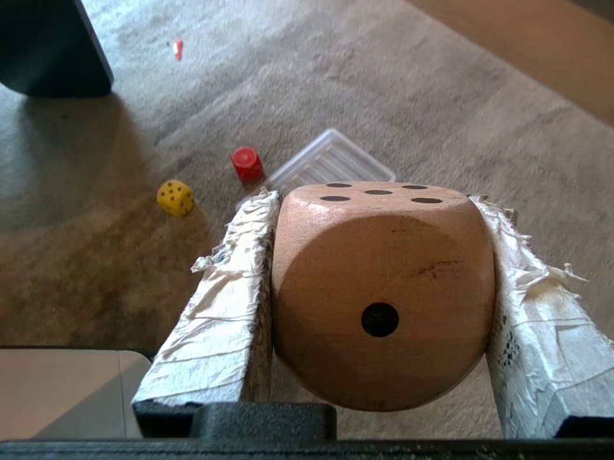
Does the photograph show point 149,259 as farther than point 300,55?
No

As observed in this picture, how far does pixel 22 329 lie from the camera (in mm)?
761

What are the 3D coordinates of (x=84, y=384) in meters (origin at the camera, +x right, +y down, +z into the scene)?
(-0.235, 0.165, 0.452)

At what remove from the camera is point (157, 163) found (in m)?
0.896

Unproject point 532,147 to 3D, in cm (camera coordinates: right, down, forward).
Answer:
(48.8, -17.9, 85.4)

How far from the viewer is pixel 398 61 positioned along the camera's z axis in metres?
0.988

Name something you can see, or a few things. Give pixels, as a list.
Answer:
- beige die [382, 293]

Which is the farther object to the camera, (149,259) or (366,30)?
(366,30)

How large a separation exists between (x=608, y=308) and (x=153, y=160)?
3.088ft

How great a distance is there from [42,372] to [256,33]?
901 mm

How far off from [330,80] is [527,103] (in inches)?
18.16

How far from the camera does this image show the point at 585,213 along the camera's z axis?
30.77 inches

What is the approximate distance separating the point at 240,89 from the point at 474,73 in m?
0.557

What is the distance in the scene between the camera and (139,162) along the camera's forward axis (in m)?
0.901

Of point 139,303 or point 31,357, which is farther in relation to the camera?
point 139,303

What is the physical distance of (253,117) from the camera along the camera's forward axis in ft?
3.064

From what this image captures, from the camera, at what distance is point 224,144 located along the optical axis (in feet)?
2.972

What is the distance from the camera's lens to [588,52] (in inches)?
38.36
